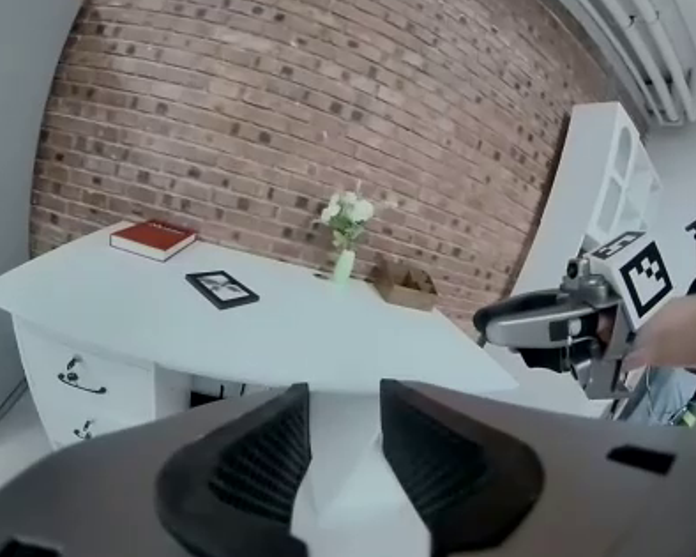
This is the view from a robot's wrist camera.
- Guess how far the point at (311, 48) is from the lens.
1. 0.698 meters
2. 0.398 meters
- 1
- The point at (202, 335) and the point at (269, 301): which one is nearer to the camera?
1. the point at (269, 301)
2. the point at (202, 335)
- 2
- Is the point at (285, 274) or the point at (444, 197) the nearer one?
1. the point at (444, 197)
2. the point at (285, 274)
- 2
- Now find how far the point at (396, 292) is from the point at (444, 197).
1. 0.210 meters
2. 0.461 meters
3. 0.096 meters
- 2
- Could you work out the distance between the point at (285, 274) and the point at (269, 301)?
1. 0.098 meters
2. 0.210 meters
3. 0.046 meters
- 2
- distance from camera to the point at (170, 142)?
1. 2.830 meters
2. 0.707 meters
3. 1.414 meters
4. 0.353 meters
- 2
